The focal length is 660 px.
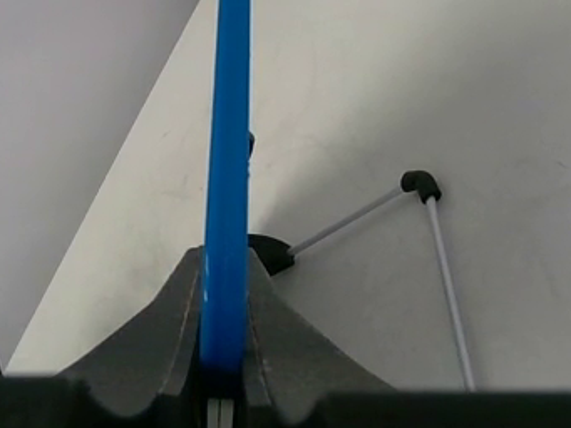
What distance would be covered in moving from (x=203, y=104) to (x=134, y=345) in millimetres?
542

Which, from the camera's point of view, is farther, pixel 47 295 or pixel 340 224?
pixel 47 295

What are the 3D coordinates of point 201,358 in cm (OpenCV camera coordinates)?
(-1.2, 2.0, 9.1)

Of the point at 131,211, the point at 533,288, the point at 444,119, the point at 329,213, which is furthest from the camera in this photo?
the point at 131,211

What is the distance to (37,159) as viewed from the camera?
0.74m

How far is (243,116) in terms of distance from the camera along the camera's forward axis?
4.01 inches

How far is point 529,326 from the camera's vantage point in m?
0.28

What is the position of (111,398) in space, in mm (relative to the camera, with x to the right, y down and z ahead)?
(-18, 19, 68)

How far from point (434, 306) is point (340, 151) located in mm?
141

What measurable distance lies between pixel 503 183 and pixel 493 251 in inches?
1.37

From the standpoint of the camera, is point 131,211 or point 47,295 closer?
point 131,211

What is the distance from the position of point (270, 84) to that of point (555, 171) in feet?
0.93

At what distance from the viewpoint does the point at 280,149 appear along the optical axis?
1.570ft

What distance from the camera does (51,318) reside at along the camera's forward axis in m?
0.68

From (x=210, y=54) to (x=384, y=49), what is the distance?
26.9cm

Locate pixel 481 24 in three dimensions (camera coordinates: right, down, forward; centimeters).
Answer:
(11.0, -10.8, 37.6)

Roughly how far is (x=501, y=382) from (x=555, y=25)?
180 mm

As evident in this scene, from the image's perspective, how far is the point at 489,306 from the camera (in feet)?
0.97

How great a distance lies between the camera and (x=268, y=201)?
460 mm

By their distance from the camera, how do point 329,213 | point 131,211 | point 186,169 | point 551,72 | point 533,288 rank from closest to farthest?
point 533,288, point 551,72, point 329,213, point 186,169, point 131,211

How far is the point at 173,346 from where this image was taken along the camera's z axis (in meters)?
0.09

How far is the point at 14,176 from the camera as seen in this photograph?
72.9 cm

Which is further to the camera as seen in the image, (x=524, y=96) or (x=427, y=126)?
(x=427, y=126)
